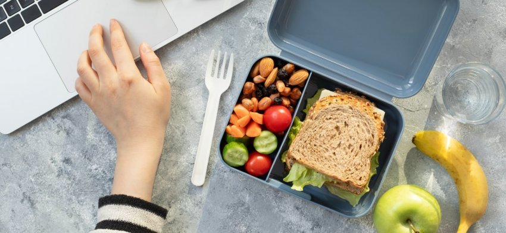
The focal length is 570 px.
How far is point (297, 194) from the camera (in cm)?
68.6
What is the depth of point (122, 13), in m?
0.666
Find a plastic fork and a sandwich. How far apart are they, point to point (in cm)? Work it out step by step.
Plastic fork: pixel (211, 113), depth ~ 69.9 cm
Sandwich: pixel (336, 145), depth ~ 66.6 cm
Offset across the image ~ 15.5 cm
Depth offset = 69.9 - 66.6 = 3.3 cm
Total distance = sqrt(offset across the image**2 + depth offset**2) = sqrt(15.5**2 + 3.3**2) = 15.8 cm
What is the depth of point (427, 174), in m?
0.707
